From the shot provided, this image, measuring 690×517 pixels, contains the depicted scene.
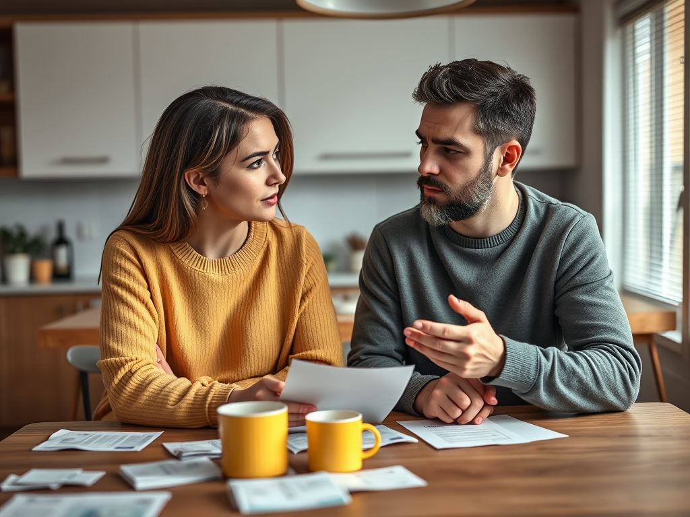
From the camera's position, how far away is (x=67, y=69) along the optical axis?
373 cm

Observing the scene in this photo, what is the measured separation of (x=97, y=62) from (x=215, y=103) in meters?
2.48

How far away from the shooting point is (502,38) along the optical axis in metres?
3.78

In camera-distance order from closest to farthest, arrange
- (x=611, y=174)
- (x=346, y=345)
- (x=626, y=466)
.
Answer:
(x=626, y=466), (x=346, y=345), (x=611, y=174)

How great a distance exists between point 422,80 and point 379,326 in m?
0.58

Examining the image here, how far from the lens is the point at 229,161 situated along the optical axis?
5.24 ft

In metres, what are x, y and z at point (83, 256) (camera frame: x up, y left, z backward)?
(0.01, 1.53, -4.19)

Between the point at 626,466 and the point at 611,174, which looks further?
the point at 611,174

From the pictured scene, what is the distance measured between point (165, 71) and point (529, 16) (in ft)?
6.36

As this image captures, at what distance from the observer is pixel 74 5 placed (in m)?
4.05

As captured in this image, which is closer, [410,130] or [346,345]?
[346,345]

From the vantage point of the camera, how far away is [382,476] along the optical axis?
100 cm

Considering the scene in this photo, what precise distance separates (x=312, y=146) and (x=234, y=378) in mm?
2397

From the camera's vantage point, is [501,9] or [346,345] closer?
[346,345]

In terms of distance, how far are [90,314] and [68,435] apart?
162 cm

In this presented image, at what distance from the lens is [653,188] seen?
313cm

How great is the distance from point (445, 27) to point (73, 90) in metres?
1.98

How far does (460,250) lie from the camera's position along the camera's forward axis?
64.9 inches

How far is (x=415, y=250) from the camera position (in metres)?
1.67

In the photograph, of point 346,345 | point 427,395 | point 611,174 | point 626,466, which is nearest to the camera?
point 626,466

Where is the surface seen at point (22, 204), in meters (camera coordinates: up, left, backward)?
(0.31, 1.87, -4.15)

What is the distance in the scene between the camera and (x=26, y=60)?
3.72m

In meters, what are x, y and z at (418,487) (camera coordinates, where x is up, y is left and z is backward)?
(-0.31, -0.10, -0.96)
